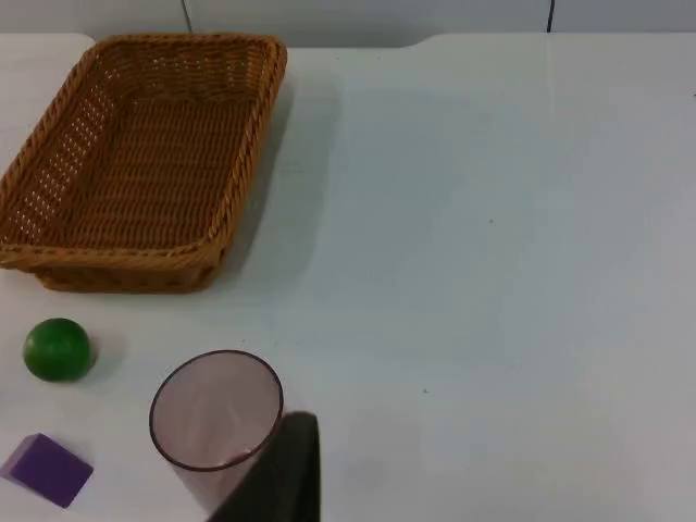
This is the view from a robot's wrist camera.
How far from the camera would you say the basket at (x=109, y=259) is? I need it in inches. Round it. Approximately 18 in.
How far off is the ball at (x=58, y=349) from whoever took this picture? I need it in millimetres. About 453 mm.
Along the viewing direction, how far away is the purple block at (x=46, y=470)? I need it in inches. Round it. Roughly 16 in.
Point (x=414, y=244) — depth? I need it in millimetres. The camera is 535 mm from point (x=414, y=244).
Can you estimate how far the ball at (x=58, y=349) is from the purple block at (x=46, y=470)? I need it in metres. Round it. I get 0.08 m.
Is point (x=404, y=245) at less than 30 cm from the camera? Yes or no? No
